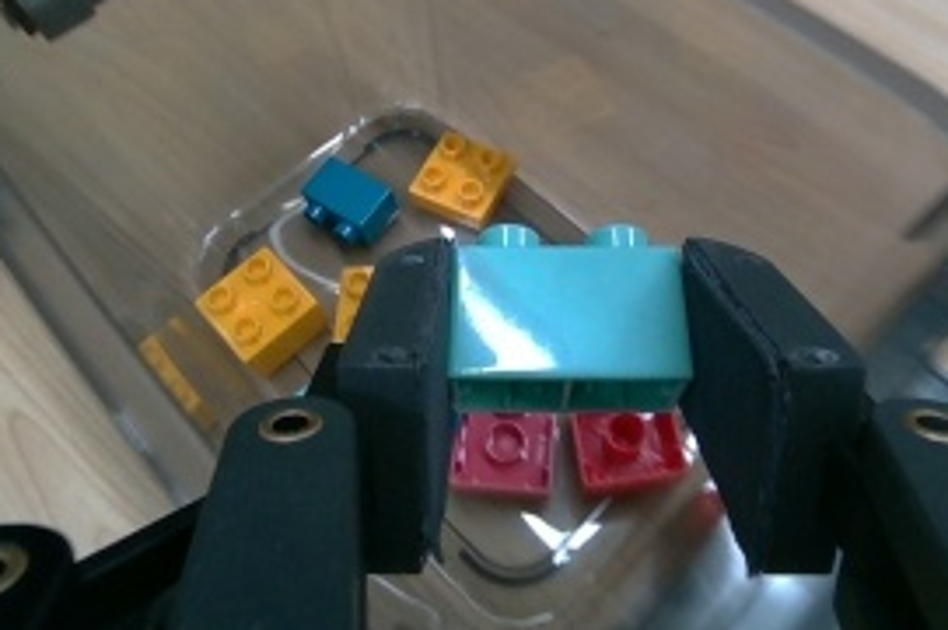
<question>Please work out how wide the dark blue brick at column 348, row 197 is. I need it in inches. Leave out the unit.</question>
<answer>1.4</answer>
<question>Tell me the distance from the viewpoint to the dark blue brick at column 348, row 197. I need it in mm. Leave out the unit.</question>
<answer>290</answer>
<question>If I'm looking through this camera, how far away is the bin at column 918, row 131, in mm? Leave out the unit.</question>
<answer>157</answer>
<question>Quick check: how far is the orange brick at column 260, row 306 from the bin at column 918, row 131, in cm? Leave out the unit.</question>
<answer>20.3</answer>
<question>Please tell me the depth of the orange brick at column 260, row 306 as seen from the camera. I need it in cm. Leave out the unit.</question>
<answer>26.1</answer>
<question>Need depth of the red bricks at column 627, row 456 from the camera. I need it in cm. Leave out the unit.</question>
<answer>23.1</answer>
